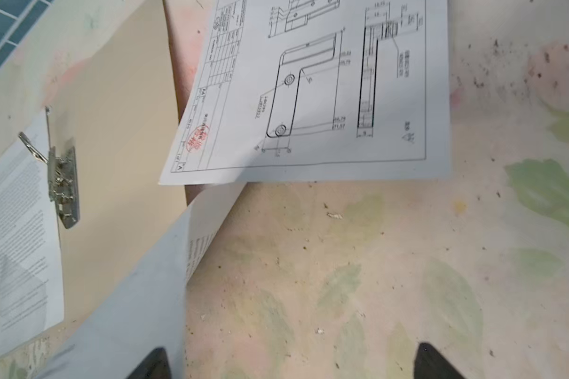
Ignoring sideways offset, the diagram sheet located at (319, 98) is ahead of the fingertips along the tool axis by 19.1 cm.
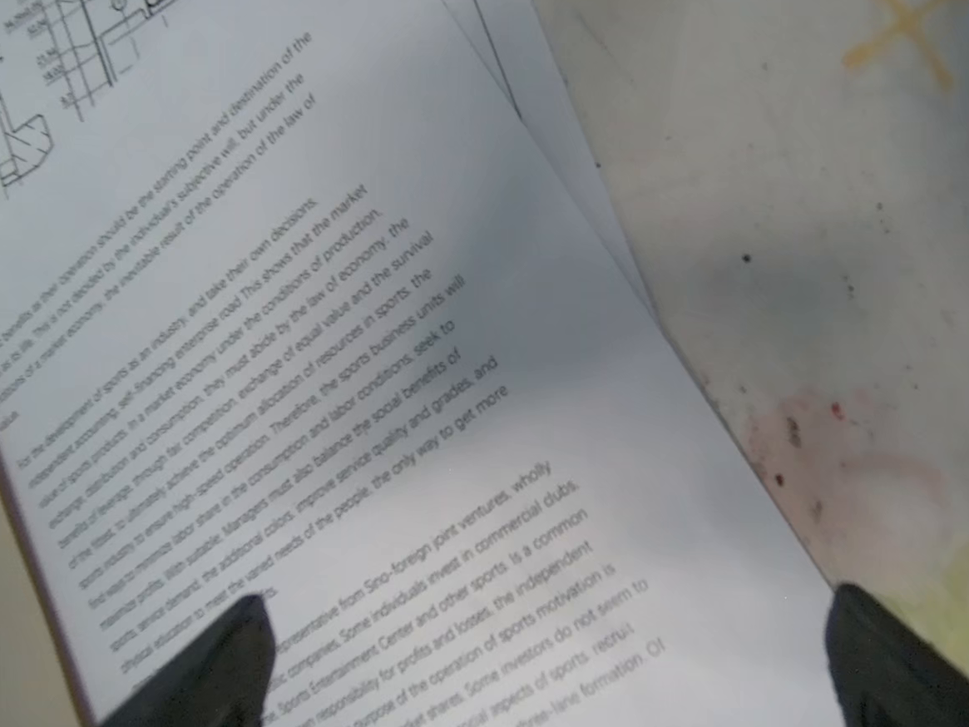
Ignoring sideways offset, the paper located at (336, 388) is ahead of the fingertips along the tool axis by 5.8 cm.
